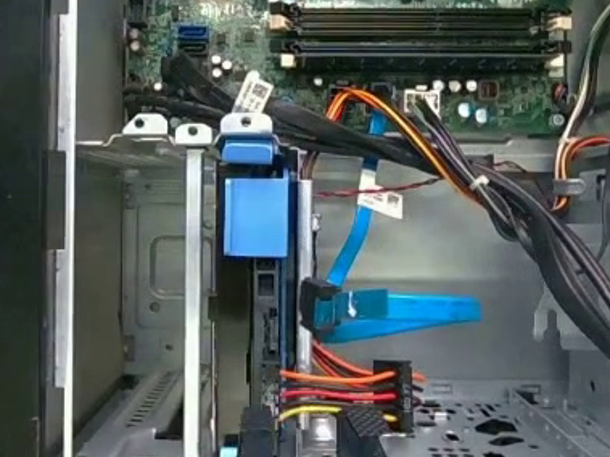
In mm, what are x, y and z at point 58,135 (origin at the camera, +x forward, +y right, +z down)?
(201, -80, -30)

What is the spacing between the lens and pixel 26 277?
0.20m

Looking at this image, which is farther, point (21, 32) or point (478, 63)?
point (478, 63)

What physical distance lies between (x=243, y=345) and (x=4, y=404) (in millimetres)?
78

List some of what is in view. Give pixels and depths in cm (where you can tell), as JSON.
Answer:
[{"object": "power wires", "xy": [343, 383]}, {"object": "disk", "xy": [256, 221], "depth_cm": 21.3}, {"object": "blue cable", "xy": [399, 314]}]

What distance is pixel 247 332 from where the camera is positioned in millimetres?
221

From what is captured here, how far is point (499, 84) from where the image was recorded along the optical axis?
0.35m

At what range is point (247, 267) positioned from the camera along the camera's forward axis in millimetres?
220

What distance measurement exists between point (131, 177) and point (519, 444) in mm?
245

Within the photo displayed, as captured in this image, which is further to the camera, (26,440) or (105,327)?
(105,327)

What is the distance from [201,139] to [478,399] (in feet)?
0.80

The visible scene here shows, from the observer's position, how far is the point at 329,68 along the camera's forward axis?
348mm

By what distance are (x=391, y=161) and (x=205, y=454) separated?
0.519ft

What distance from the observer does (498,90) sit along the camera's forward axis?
1.144 feet

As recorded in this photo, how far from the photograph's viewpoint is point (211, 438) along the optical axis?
0.725 ft

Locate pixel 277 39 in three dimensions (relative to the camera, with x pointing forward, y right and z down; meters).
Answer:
(0.347, -0.015, -0.104)

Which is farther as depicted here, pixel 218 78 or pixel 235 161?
pixel 218 78

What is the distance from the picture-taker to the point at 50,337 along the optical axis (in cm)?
20.2
